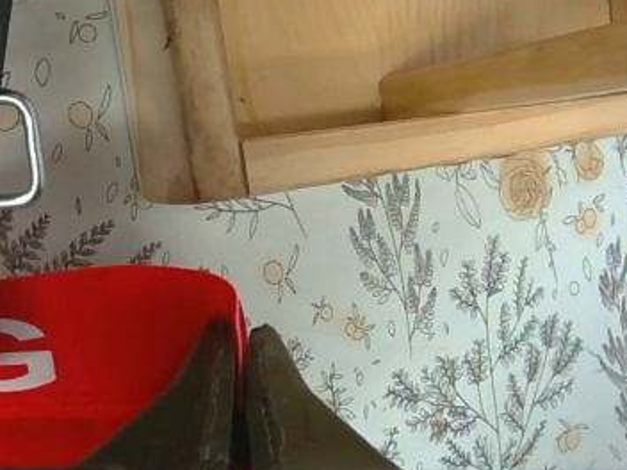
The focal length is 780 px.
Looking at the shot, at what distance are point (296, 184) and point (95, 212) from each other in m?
0.072

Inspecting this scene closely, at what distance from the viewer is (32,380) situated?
0.150 meters

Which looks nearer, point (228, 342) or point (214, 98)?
point (228, 342)

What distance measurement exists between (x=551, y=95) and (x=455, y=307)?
12.2 centimetres

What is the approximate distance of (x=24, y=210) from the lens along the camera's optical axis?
0.238 metres

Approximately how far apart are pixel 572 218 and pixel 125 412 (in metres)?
0.255

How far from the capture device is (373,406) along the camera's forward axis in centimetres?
30.8

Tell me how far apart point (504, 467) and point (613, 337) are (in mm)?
83

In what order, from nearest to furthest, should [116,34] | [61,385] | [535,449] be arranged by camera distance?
[61,385]
[116,34]
[535,449]

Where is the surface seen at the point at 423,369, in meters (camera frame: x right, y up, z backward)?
(0.044, -0.055, -0.319)

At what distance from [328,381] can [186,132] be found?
0.128 m

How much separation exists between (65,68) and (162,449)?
7.42 inches

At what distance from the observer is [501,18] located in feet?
1.054

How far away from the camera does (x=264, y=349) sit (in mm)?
124

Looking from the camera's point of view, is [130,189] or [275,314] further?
[275,314]

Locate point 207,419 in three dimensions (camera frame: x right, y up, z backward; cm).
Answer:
(-1.3, -2.2, -9.3)

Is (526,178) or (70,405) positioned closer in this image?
(70,405)

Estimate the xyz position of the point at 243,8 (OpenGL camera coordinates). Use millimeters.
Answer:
(-25, 78, -266)

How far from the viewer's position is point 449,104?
0.260 metres

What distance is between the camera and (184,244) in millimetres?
266

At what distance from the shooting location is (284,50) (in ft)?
0.901

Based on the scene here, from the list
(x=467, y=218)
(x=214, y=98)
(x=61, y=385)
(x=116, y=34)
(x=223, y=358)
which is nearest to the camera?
(x=223, y=358)

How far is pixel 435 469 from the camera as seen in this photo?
32.5 centimetres
